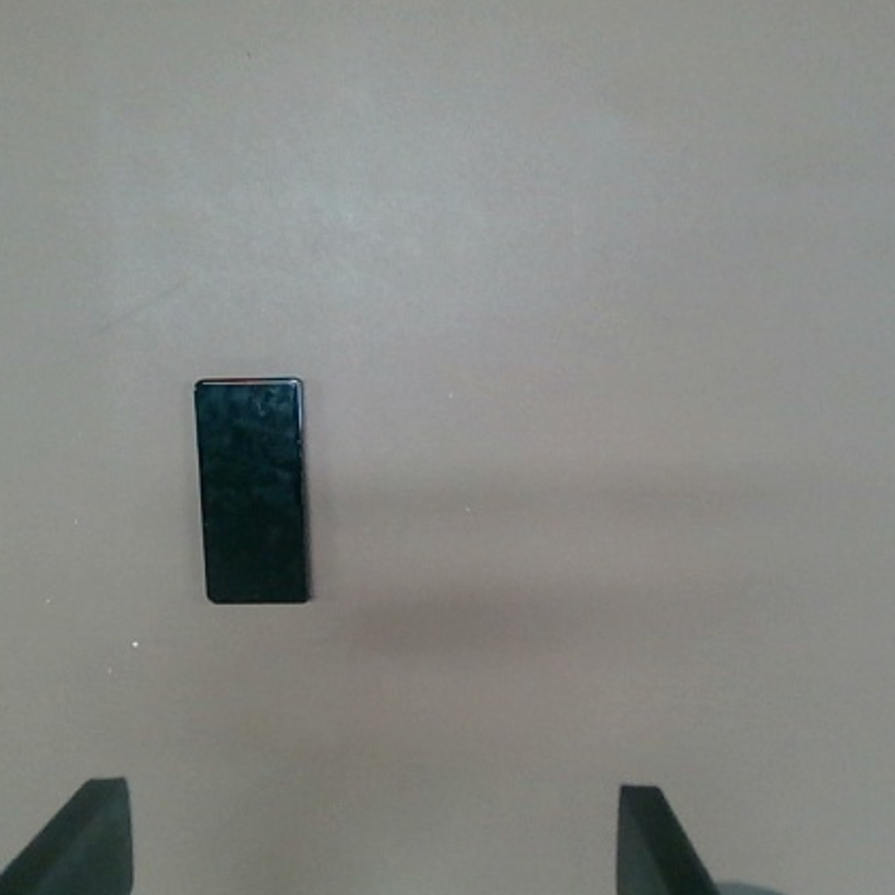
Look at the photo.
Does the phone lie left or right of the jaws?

Left.

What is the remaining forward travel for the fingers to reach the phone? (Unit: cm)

41.9 centimeters.

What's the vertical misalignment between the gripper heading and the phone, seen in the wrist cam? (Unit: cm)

Up by 1.9 centimeters.

